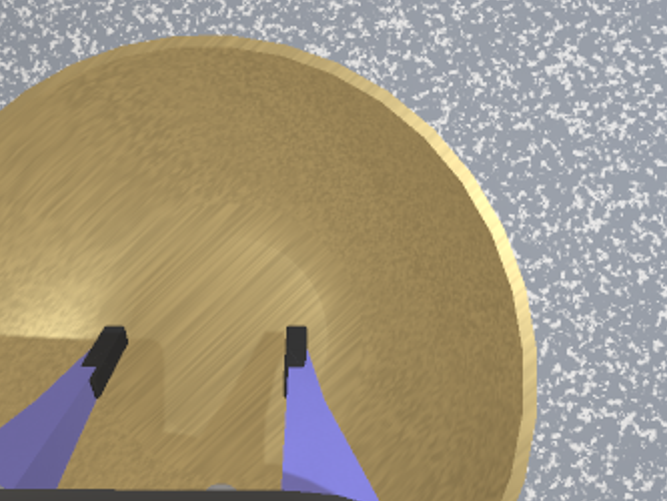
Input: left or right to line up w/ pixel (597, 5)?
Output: Right
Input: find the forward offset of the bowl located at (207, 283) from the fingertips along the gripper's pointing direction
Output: ~2.0 cm
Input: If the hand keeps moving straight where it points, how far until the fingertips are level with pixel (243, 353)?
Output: ~0.7 cm
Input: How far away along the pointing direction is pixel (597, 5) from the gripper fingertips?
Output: ~6.6 cm
